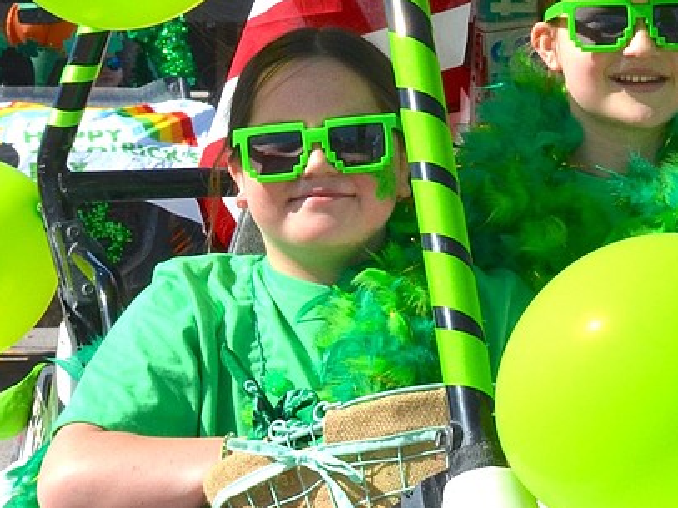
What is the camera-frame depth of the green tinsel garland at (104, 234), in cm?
380.3
